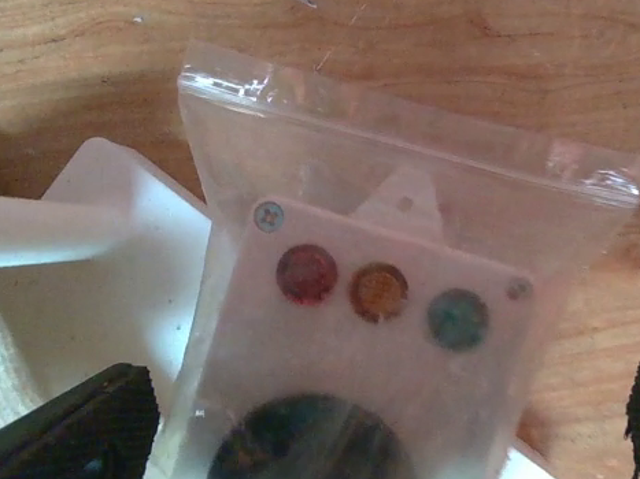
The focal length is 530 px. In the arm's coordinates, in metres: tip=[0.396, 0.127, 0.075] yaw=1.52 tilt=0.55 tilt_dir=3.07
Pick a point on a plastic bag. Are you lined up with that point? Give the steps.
Plastic bag: pixel (399, 244)
Spot straight below the gripper: (392, 385)
Offset right in the picture ≈ 0.002 m
Offset up in the picture ≈ 0.025 m
Picture right, in the arm's axes = (cos(yaw), sin(yaw)) = (cos(1.52), sin(1.52)) = (0.051, 0.999)
Picture up, in the arm's axes = (-sin(yaw), cos(yaw)) = (-0.999, 0.051)
Move = offset right * picture right + offset up * picture up = 0.002 * (0.051, 0.999) + 0.025 * (-0.999, 0.051) = (-0.025, 0.003) m
New position = tip + move = (0.396, 0.127) + (-0.025, 0.003) = (0.371, 0.130) m
Distance to move = sqrt((-0.025)^2 + 0.003^2) = 0.025 m
Lined up (within 0.02 m)? 0.025 >= 0.02, so no
